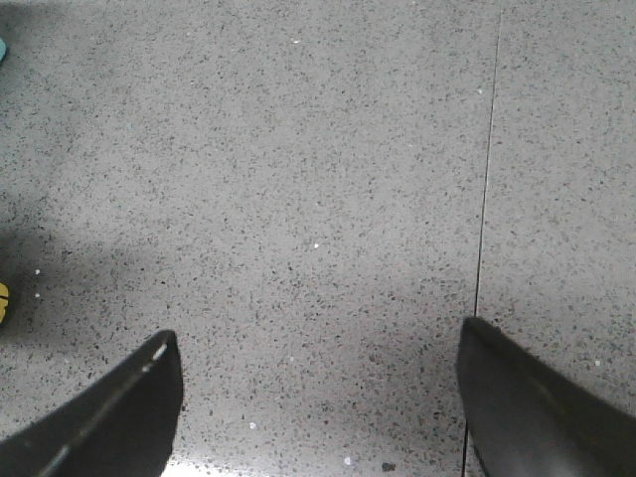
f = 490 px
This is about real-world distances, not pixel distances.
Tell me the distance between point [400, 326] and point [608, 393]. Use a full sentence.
Point [400, 326] and point [608, 393] are 11.7 cm apart.
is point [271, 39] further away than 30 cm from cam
Yes
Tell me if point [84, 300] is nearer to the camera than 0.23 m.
No
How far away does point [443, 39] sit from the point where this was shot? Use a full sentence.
In camera coordinates, point [443, 39] has a depth of 38.0 cm.
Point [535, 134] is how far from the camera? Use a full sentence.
Point [535, 134] has a depth from the camera of 33.8 cm.
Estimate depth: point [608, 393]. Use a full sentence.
Point [608, 393] lies at roughly 27.2 cm from the camera.
